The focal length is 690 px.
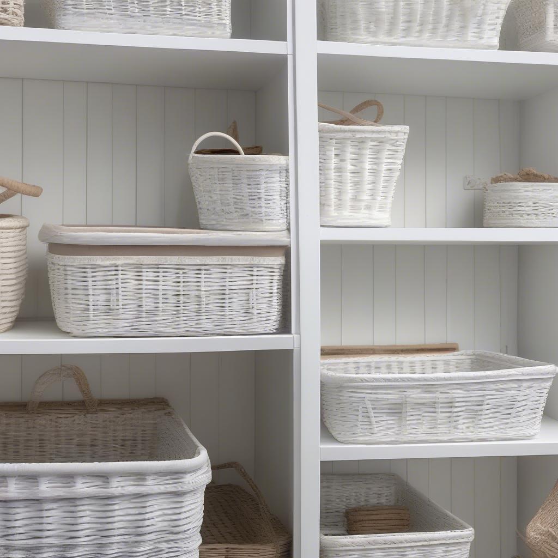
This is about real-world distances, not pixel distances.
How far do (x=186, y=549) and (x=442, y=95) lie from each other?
1.34 m

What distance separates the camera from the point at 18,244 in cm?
143

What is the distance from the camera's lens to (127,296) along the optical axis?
1.38m

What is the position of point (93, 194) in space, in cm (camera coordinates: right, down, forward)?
(-47, -21, 176)

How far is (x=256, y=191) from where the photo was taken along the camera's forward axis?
1444 millimetres

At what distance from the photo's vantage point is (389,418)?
1.48 metres

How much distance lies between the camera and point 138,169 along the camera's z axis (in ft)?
5.86

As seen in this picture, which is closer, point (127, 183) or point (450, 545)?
point (450, 545)

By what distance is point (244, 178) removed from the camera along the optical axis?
144cm

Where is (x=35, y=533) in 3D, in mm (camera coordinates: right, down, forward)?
(-434, 455, 1236)

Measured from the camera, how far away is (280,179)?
1445mm

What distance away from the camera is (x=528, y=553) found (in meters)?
1.90

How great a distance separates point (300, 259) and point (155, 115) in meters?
0.63

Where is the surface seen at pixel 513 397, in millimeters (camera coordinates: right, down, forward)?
(512, 259, 1514)

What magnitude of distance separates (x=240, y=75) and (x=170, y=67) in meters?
0.17

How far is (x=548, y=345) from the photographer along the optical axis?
1.81m

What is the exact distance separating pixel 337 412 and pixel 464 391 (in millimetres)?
276

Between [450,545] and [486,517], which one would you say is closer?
[450,545]

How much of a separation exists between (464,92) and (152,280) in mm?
1024

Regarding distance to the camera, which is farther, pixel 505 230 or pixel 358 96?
pixel 358 96

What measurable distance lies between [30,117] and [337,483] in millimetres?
1224
